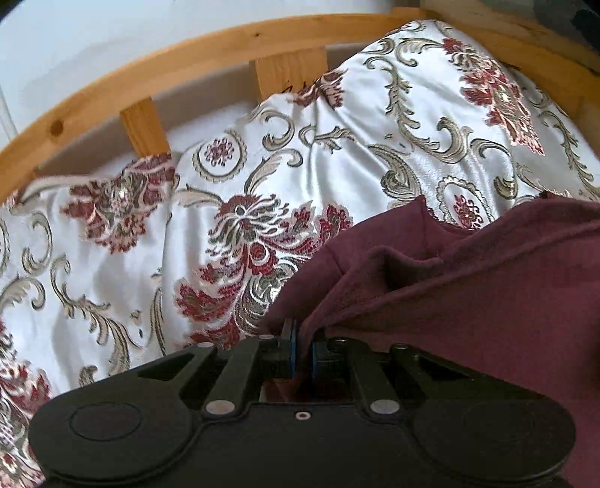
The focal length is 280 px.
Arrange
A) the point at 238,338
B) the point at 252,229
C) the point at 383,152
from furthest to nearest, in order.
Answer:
the point at 383,152 → the point at 252,229 → the point at 238,338

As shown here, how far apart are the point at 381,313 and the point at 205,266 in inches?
5.65

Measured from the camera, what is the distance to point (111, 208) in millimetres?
265

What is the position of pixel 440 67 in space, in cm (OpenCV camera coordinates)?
(17.5, -24.3, 26.4)

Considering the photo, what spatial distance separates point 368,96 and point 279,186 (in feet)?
0.533

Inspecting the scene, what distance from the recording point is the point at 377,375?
75mm

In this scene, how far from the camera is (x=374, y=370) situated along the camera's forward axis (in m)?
0.078

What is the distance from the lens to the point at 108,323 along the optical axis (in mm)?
203

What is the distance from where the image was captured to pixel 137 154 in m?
0.302

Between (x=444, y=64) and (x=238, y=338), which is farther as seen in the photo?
(x=444, y=64)

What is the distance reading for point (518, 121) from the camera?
248 mm

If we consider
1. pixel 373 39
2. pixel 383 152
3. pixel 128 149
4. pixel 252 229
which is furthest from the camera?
pixel 373 39

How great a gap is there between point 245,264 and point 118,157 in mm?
261

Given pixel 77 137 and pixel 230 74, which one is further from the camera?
pixel 230 74

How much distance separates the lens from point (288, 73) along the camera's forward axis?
0.339m

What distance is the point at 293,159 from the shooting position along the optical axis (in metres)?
0.276

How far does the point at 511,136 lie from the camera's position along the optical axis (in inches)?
9.38

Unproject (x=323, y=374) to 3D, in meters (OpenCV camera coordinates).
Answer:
(0.008, 0.044, 0.098)

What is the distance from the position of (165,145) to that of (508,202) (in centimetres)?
40.9

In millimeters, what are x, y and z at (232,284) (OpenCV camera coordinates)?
(-54, 20, 206)

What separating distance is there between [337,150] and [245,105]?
0.623ft

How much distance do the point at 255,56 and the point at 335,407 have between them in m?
0.393
